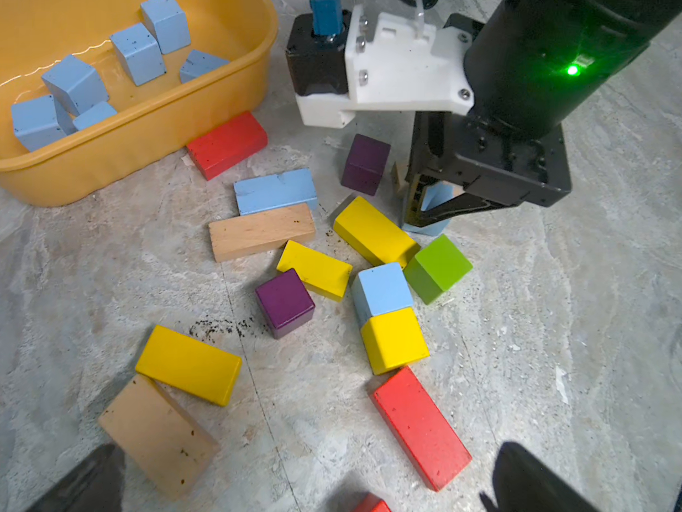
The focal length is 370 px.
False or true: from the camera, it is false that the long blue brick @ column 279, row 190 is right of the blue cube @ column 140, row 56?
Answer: False.
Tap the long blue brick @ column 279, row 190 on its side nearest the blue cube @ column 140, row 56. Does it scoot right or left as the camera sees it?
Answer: Right.
